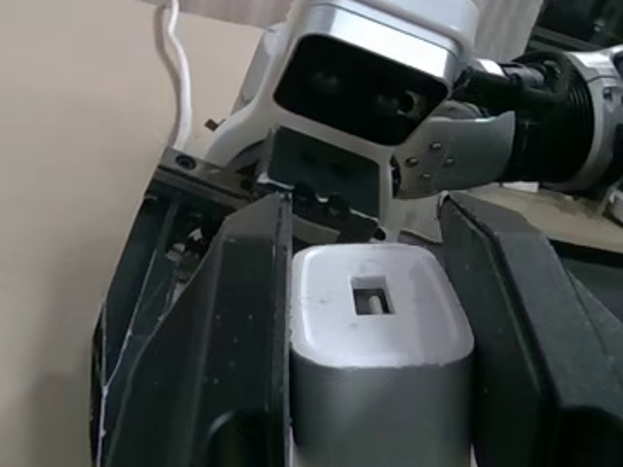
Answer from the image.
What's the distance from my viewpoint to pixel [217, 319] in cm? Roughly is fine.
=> 7 cm
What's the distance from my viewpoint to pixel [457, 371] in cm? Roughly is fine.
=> 8 cm
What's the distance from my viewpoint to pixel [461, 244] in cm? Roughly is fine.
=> 9 cm
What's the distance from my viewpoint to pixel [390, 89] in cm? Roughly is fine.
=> 17 cm
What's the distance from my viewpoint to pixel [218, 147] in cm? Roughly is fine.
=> 22 cm
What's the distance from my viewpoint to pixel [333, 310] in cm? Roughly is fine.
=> 8 cm
